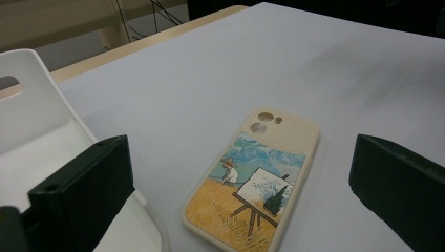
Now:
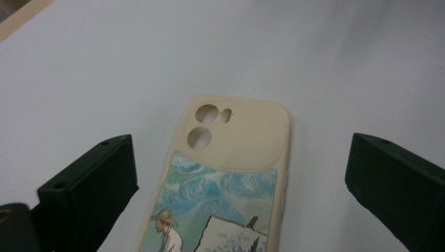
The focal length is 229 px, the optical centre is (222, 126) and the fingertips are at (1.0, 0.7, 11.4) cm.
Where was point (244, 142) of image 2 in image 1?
[287, 136]
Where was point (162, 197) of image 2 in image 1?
[229, 151]
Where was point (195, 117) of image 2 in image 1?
[258, 117]
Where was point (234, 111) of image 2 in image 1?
[284, 119]
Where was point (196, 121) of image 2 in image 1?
[258, 119]
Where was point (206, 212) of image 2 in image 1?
[256, 165]
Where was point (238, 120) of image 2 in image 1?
[286, 124]
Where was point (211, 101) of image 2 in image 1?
[269, 111]
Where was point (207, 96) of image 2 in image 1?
[267, 108]
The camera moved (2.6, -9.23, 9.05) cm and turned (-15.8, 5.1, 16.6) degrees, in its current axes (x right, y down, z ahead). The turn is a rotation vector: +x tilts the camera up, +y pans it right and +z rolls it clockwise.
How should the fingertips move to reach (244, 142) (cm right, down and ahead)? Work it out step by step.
In image 1: (287, 136)
Lens distortion: small
Corrected for the turn = (287, 136) rotated by (15.8, -5.1, -16.6) degrees = (258, 57)
Parallax in y = 57 - 142 = -85 px
Pixels from centre = 57 - 126 = -69 px
Depth = (focal length * move down - pixels from centre * move ahead) / parallax = (229 * (-9.23) - (-69) * 9.05) / (-85) = (-2113.67 - (-624.45)) / (-85) = -1489.22 / (-85) = 17.5 cm
Right of the camera = (x - centre x) * depth / focal length = (244 - 222) * 17.5 / 229 = 1.7 cm
Down from the camera = (y - centre y) * depth / focal length = (142 - 126) * 17.5 / 229 = 1.2 cm
Offset = (right, down, depth) - fingertips = (1.7, 1.2, 17.5) - (1.0, 0.7, 11.4) = (0.7, 0.5, 6.1) cm
If I closed now, would that point be between the fingertips? no
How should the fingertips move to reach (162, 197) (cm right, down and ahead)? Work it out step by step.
In image 1: (229, 151)
Lens distortion: small
Corrected for the turn = (229, 151) rotated by (15.8, -5.1, -16.6) degrees = (206, 88)
Parallax in y = 88 - 197 = -109 px
Pixels from centre = 88 - 126 = -38 px
Depth = (focal length * move down - pixels from centre * move ahead) / parallax = (229 * (-9.23) - (-38) * 9.05) / (-109) = (-2113.67 - (-343.9)) / (-109) = -1769.77 / (-109) = 16.2 cm
Right of the camera = (x - centre x) * depth / focal length = (162 - 222) * 16.2 / 229 = -4.2 cm
Down from the camera = (y - centre y) * depth / focal length = (197 - 126) * 16.2 / 229 = 5.0 cm
Offset = (right, down, depth) - fingertips = (-4.2, 5.0, 16.2) - (1.0, 0.7, 11.4) = (-5.2, 4.3, 4.8) cm
If I closed now, would that point be between the fingertips? no
